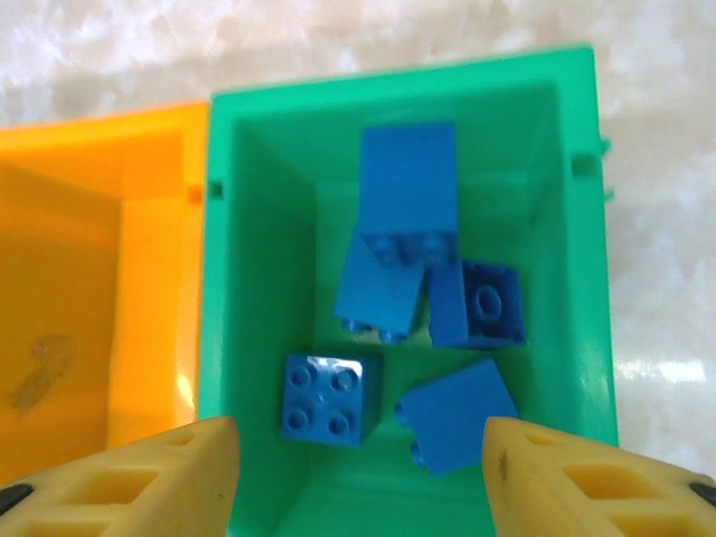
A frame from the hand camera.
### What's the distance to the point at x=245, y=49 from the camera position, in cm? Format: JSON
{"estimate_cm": 24.3}

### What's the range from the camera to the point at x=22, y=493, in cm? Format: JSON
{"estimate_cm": 6.2}

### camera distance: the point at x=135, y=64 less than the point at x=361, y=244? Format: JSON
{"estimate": false}

